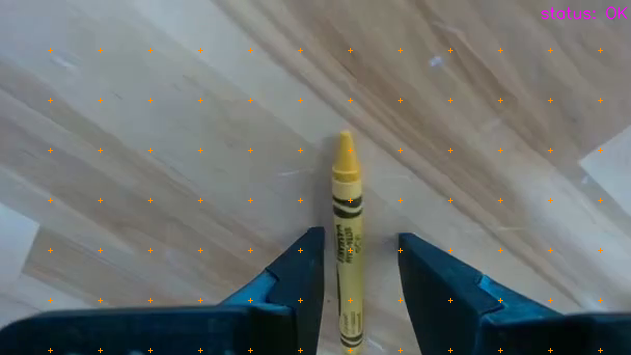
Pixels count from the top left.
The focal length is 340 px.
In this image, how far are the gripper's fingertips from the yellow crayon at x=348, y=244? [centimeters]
1.0 cm
